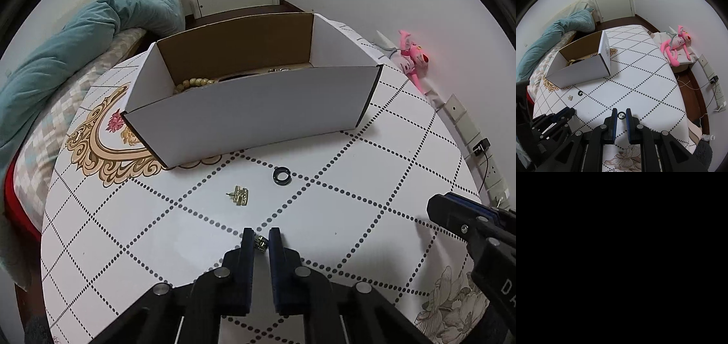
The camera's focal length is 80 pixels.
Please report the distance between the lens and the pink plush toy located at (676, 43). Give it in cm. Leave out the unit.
48
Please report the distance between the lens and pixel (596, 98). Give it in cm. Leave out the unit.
18
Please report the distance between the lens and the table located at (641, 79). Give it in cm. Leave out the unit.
18
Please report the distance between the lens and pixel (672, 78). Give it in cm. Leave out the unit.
16
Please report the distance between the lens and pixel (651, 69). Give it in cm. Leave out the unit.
18
